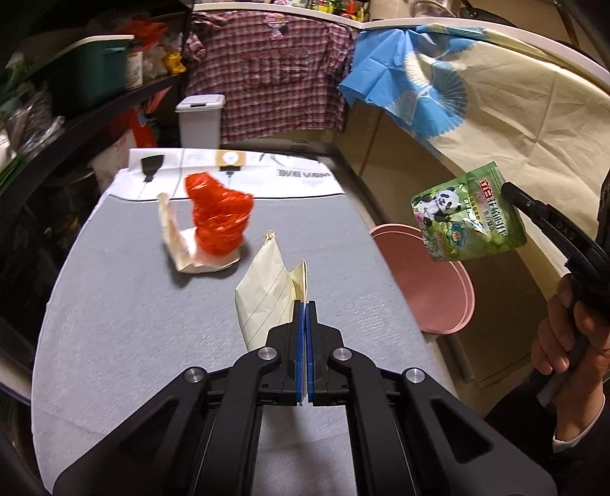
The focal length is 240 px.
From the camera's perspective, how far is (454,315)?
0.373 metres

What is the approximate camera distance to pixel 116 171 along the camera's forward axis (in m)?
0.431

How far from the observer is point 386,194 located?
813 millimetres

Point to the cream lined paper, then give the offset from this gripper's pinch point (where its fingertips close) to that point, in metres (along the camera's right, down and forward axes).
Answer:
(267,294), offset (-0.021, -0.009, -0.003)

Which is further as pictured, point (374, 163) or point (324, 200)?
point (374, 163)

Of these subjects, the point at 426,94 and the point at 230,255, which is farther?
the point at 426,94

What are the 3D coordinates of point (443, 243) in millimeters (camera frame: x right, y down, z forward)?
(152, -5, 227)

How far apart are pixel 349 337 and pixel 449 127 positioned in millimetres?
515

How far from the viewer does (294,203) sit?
37.8 cm

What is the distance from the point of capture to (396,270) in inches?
20.75

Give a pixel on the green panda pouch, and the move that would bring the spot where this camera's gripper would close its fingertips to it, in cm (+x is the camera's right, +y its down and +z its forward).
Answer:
(467, 219), offset (17.2, -6.5, 7.3)

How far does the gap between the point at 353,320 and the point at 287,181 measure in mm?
278

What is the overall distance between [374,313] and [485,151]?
0.411 meters

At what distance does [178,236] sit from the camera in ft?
0.733

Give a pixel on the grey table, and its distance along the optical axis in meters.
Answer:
(114,324), 0.179 meters

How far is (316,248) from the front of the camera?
314 mm

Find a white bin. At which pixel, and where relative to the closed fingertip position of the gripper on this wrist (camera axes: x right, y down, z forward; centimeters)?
[200, 120], offset (-41.7, -54.5, 64.2)

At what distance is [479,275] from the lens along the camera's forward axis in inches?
17.20

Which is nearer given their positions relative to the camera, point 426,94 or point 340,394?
point 340,394

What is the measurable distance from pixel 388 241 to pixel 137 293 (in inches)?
17.86

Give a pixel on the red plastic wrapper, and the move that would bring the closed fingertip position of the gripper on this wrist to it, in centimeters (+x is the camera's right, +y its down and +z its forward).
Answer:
(219,216), offset (-8.9, -6.9, 10.2)

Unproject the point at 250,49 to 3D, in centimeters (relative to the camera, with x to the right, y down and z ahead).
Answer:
(-24.4, -89.1, 74.9)
